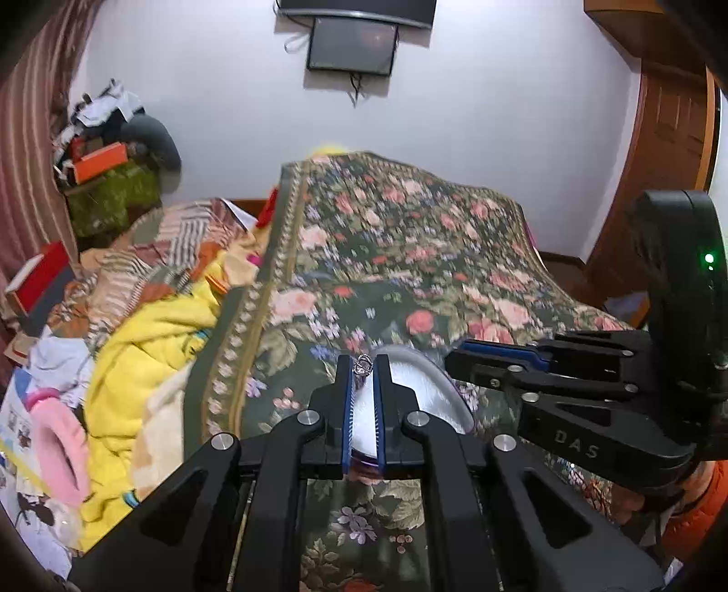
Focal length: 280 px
Query: Depth estimate for the spot at (252, 286), please. (Unit: cm)
Result: 31.3
Query: What's the depth of the spot at (534, 430) in this frame? (Unit: cm)
Result: 8.7
Query: Estimate the distance from the camera to the spot at (326, 164). (Unit: cm)
Result: 61.3
